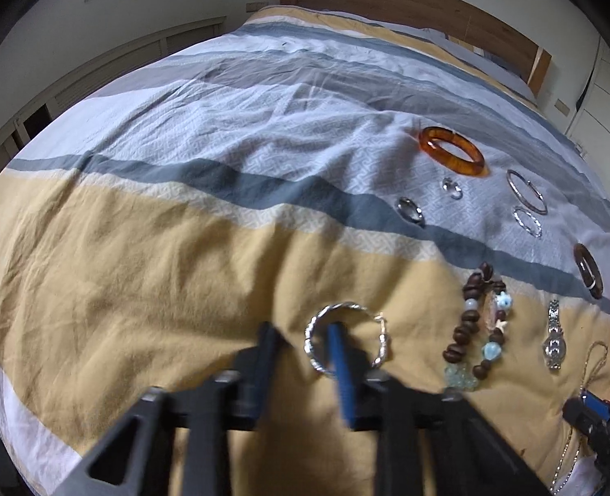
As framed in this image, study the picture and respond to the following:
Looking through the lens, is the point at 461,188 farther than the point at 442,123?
No

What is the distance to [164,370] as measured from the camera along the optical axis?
8.9 cm

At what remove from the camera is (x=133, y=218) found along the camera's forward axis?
0.422 ft

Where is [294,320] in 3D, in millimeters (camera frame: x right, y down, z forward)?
(-5, 32, 108)

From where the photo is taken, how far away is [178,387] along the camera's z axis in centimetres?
8.6

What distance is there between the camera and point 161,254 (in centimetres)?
11.9

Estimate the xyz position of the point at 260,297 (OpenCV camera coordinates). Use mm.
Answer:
(-21, 23, 114)

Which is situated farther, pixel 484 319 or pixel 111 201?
pixel 111 201

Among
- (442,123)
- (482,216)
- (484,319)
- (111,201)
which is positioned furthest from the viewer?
(442,123)

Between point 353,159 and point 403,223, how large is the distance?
0.059 metres

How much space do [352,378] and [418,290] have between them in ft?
0.206

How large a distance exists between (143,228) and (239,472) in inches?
5.34

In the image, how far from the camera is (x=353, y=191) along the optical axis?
15.1 cm

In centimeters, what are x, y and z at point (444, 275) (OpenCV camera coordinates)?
(7.8, 1.4, 12.3)

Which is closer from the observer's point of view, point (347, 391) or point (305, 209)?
point (347, 391)

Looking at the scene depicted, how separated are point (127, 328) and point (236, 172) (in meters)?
0.113

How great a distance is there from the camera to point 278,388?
0.090 meters

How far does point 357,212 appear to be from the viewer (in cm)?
14.3

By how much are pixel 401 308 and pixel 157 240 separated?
13.5 centimetres

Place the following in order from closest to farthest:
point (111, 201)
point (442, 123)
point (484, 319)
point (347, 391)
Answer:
point (347, 391)
point (484, 319)
point (111, 201)
point (442, 123)

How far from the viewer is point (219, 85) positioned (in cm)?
26.3

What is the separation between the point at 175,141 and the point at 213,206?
3.53 inches

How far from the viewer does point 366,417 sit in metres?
0.062
